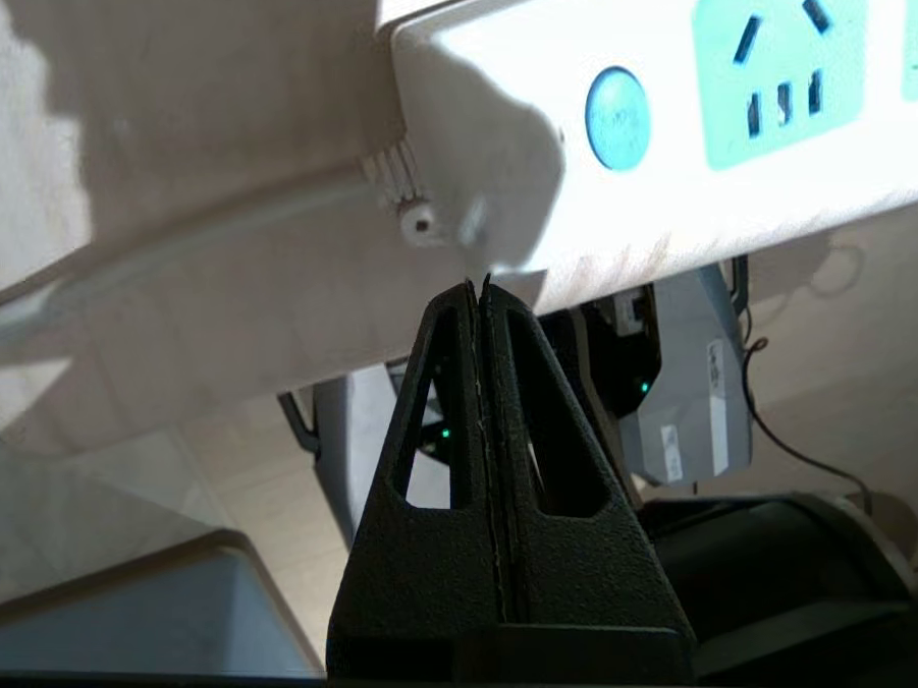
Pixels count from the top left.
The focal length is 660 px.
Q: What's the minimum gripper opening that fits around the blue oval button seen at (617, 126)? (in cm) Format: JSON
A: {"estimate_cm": 1.3}
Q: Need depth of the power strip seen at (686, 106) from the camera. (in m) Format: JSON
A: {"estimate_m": 0.128}
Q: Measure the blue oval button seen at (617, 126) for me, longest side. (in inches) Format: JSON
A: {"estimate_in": 0.8}
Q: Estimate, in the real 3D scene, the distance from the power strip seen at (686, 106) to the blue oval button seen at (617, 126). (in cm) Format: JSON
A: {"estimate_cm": 1.4}
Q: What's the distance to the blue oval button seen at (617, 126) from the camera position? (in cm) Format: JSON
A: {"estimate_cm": 12.8}
